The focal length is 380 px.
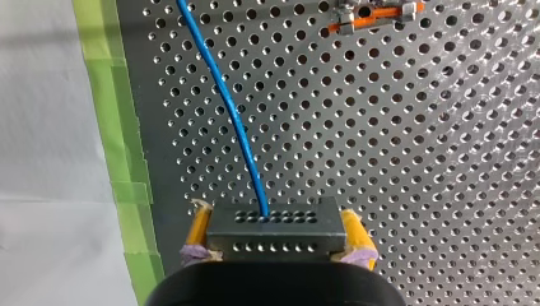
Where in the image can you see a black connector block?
(277,228)

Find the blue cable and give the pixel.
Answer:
(234, 117)

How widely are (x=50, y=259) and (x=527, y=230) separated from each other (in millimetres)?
533

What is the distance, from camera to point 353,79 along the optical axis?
339 mm

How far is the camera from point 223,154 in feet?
1.245

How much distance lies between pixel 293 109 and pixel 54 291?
1.289 feet

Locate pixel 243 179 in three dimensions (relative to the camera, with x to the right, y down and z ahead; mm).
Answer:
(-28, 16, 388)

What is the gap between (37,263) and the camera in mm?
479

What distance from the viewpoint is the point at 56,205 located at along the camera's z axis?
1.437ft

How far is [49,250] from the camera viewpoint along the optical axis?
1.533 feet

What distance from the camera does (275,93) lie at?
348 millimetres

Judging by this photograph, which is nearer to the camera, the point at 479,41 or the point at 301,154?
the point at 479,41

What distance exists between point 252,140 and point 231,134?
0.071ft

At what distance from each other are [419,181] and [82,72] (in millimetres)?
338

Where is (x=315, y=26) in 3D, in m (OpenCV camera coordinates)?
(0.036, -0.115, 0.321)

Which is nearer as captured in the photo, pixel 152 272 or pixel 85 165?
pixel 85 165

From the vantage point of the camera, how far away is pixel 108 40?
13.63 inches

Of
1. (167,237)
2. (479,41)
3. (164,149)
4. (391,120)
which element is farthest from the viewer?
(167,237)

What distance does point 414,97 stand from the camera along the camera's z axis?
0.335 meters
